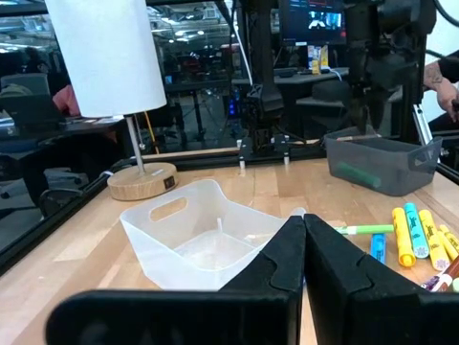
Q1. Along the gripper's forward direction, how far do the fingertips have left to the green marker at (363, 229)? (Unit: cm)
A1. 26.9 cm

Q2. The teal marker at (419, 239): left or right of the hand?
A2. right

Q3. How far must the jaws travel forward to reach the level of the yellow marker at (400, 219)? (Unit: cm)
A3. 29.4 cm

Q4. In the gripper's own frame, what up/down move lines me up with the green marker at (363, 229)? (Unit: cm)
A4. down: 15.3 cm

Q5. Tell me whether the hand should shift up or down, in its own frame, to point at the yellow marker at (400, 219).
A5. down

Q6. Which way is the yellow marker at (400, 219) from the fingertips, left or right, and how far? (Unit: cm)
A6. right: 16.4 cm

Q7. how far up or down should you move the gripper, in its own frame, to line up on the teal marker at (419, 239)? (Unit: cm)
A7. down: 15.4 cm

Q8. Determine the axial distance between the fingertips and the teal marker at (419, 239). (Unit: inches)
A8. 9.6 in

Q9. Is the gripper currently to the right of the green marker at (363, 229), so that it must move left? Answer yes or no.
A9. no

